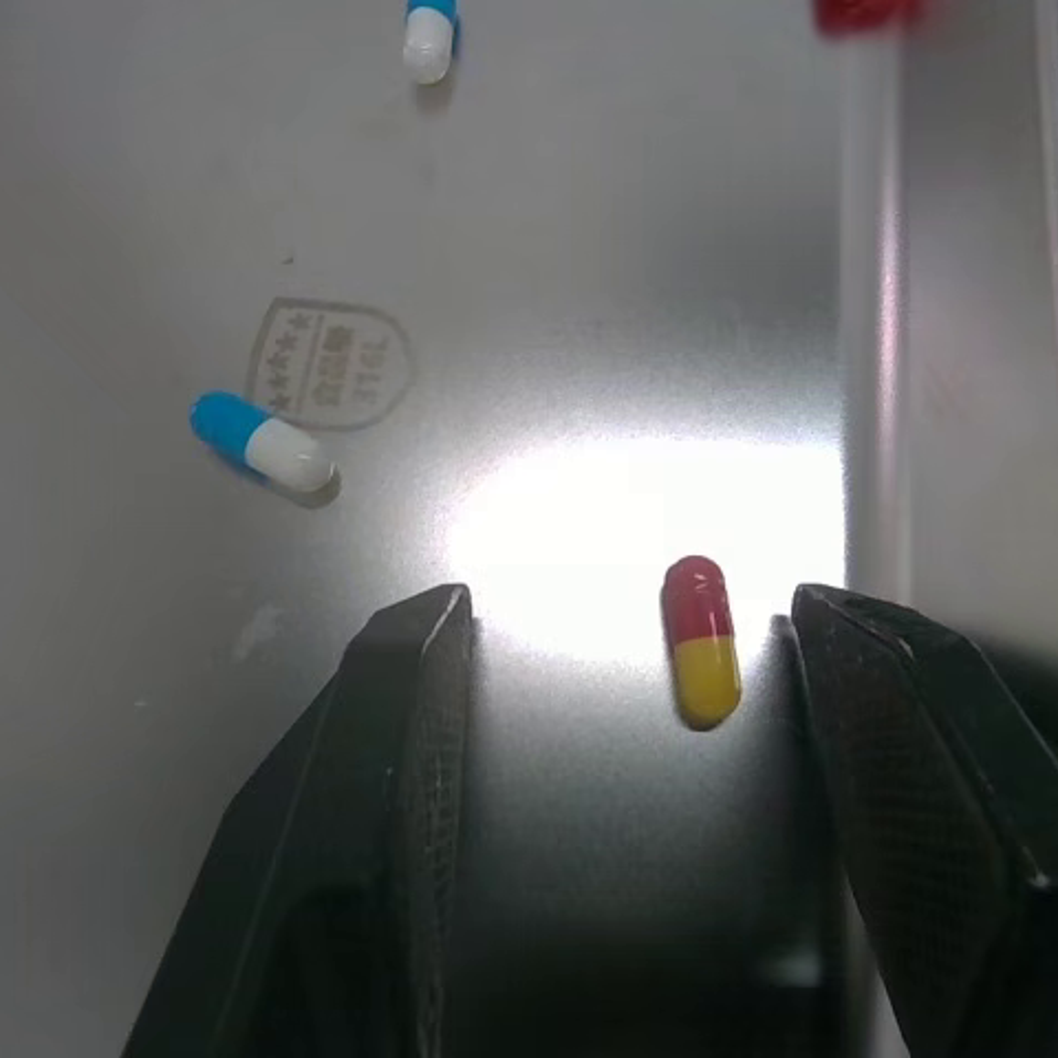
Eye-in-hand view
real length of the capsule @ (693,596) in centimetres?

In real life, the capsule @ (693,596) is about 2.1 cm long.

